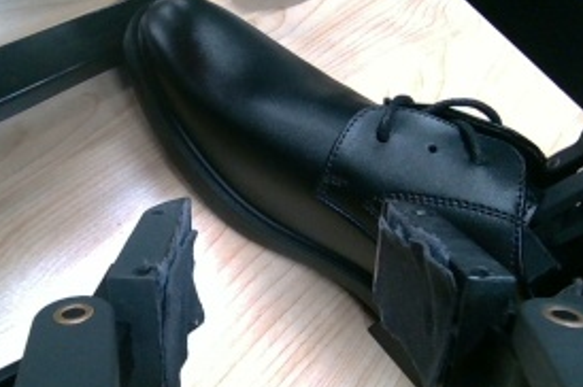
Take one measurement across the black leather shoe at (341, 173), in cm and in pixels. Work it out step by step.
Physical span ~ 18.0 cm
Edges: (141, 99), (522, 240)
Span in the image = sqrt((522 - 141)**2 + (240 - 99)**2) = 406 px
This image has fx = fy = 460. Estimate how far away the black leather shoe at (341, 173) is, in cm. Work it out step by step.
Depth = focal length * physical span / span in the image = 460 * 18.0 / 406 = 20.4 cm
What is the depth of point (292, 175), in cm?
19.9
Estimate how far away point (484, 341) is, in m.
0.078
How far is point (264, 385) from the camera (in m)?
0.204
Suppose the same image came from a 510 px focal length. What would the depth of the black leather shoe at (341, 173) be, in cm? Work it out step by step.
Depth = focal length * physical span / span in the image = 510 * 18.0 / 406 = 22.6 cm
